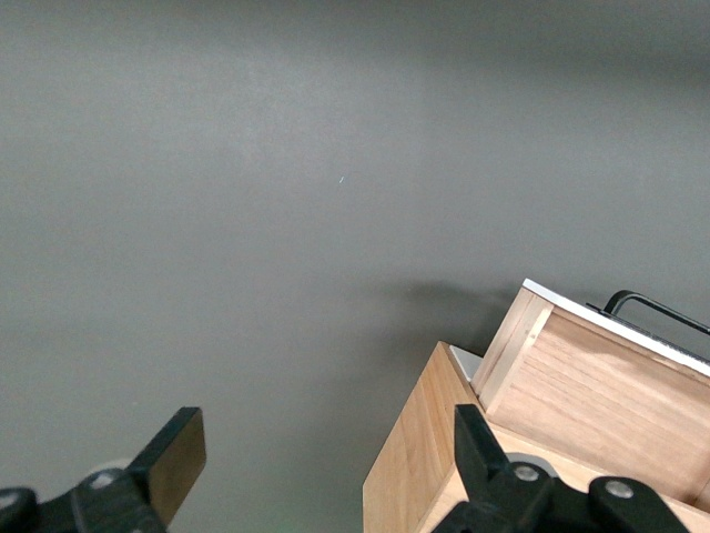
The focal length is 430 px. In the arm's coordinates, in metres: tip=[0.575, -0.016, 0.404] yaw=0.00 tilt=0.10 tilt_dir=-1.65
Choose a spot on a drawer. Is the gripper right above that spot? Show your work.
Drawer: pixel (606, 378)
Spot straight below the gripper: (353, 259)
Gap right in the image ≈ 0.280 m
Gap up in the image ≈ -0.118 m
Image right, in the arm's axes = (cos(yaw), sin(yaw)) = (cos(0.00), sin(0.00)) = (1.000, 0.000)
Image up, in the arm's axes = (-sin(yaw), cos(yaw)) = (0.000, 1.000)
Move = gap right × image right + gap up × image up = 0.280 × (1.000, 0.000) + (-0.118) × (0.000, 1.000) = (0.280, -0.118) m
Target = tip + move = (0.575, -0.016) + (0.280, -0.118) = (0.855, -0.134) m
Length of the move = √(0.280² + (-0.118)²) = 0.304 m
Lined up (within 0.02 m)? 0.304 ≥ 0.02, so no
